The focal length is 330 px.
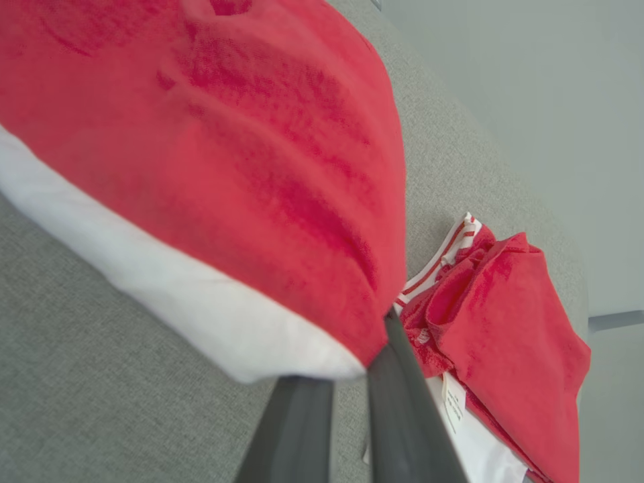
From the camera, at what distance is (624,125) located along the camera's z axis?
20.45 inches

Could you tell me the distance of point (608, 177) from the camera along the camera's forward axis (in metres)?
0.585

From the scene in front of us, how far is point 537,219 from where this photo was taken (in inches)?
14.73

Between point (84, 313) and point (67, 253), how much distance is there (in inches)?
1.17

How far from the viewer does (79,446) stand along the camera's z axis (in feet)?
0.482

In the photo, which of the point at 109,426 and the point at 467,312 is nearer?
the point at 109,426

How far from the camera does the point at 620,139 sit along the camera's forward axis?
0.536m

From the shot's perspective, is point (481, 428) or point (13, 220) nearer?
point (13, 220)

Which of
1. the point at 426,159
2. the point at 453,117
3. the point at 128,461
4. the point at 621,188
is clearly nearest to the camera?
the point at 128,461

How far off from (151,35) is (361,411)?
231 mm

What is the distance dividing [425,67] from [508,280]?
0.257m

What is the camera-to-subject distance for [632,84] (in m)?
0.478

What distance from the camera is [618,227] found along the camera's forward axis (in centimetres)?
63.4

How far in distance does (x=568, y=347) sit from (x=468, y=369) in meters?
0.131

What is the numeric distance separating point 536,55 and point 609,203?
0.329 m

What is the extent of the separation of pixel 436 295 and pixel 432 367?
0.144 ft

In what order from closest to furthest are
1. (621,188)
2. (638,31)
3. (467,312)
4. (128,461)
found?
(128,461) → (467,312) → (638,31) → (621,188)

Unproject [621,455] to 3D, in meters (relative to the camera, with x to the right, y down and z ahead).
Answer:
(0.974, 0.700, 0.985)

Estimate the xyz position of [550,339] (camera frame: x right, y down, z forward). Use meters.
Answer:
(0.182, 0.078, 0.252)

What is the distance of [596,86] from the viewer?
506mm

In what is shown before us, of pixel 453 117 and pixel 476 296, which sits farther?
pixel 453 117

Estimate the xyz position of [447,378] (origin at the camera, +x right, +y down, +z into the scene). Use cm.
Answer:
(8.0, 8.7, 20.6)

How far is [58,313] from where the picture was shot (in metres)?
0.153
